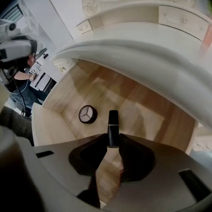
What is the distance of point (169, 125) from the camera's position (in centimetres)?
8.7

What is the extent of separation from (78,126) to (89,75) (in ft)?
0.62

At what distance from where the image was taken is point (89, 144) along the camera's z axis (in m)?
0.07

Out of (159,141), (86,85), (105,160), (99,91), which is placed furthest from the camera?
(86,85)

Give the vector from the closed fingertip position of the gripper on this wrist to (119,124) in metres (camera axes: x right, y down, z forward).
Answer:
(0.025, -0.009, 0.033)

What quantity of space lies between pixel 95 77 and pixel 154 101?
21.3 centimetres

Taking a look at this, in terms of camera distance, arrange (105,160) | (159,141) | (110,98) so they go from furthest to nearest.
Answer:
1. (110,98)
2. (105,160)
3. (159,141)

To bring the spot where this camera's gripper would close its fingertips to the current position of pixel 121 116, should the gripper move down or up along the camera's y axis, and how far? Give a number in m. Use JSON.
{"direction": "up", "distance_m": 0.026}

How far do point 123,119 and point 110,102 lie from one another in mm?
58

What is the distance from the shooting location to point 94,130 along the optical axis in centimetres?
15.4

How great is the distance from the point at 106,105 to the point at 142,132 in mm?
111

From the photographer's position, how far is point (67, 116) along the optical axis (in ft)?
0.66

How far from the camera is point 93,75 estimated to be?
233 millimetres

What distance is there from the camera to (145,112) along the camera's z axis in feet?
0.42

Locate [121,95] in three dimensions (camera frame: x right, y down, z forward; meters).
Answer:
(0.041, -0.028, 0.166)

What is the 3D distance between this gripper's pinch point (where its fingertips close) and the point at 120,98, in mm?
96

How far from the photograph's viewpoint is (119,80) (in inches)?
7.38

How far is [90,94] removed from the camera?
20.3cm

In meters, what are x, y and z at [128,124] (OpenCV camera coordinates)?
(0.050, 0.042, 0.133)

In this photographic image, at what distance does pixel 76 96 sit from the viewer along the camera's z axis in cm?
22.1

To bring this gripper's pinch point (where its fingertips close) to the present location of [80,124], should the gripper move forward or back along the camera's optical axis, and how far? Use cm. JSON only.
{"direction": "forward", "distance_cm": 6.7}

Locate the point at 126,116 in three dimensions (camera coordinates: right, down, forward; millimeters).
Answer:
(48, 26, 141)

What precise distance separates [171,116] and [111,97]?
160mm

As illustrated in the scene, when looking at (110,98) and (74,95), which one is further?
(74,95)

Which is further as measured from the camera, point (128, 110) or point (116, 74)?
point (116, 74)

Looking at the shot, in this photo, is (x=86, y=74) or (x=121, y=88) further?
(x=86, y=74)

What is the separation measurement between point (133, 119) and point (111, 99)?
80 mm
